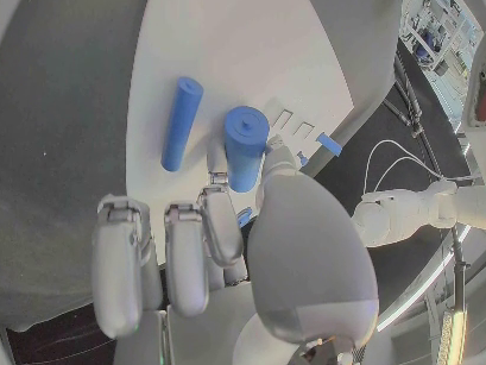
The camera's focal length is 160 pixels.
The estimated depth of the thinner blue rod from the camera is eight centimetres.
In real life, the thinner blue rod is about five centimetres long.
